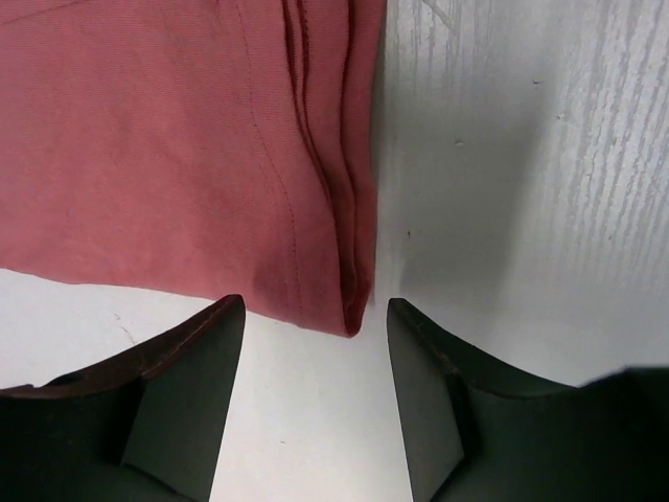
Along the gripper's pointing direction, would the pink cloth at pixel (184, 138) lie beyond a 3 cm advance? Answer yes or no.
Yes

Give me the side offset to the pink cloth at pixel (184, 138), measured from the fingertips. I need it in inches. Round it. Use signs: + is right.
-2

